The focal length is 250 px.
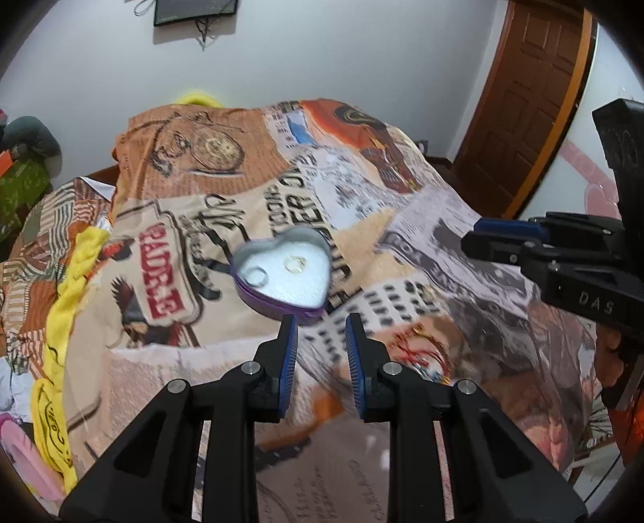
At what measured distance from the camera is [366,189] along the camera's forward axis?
37.4cm

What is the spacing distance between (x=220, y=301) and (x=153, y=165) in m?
0.337

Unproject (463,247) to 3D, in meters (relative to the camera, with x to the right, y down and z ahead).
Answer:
(0.091, -0.007, 0.141)

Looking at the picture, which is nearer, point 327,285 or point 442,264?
point 327,285

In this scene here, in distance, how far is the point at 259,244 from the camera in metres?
0.248

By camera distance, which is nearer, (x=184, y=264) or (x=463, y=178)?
(x=184, y=264)

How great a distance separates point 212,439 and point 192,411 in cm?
1.9

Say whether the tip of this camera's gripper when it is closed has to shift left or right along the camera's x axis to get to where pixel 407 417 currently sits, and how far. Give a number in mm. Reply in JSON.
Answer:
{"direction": "right", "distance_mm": 24}

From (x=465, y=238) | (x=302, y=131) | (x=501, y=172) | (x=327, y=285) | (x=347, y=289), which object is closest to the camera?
(x=465, y=238)

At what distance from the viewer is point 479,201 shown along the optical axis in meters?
1.702

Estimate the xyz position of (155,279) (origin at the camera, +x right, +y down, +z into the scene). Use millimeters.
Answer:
(-174, 21, 214)

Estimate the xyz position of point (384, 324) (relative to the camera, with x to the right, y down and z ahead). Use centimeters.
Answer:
(5.0, 5.3, 19.2)

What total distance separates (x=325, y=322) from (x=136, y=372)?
18.6 centimetres

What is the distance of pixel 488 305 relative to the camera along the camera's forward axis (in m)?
0.220

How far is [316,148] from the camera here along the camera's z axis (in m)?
0.461

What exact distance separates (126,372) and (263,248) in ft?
0.620

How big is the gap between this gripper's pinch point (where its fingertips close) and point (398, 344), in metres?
0.084

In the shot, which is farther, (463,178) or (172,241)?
(463,178)

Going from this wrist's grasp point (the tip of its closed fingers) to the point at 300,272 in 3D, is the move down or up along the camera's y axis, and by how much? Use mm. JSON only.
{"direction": "up", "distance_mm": 22}

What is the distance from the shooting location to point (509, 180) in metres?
1.382

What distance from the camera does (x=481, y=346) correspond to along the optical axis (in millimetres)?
177

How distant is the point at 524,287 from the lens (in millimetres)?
263

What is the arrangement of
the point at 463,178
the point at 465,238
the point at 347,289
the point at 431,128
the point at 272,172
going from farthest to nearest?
1. the point at 463,178
2. the point at 431,128
3. the point at 272,172
4. the point at 347,289
5. the point at 465,238

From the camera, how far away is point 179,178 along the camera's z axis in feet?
1.272

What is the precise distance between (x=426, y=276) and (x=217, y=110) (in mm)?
647

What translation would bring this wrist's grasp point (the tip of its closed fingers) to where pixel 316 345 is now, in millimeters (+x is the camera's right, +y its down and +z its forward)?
(-5, 43, 82)

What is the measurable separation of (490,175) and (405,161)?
1547 millimetres
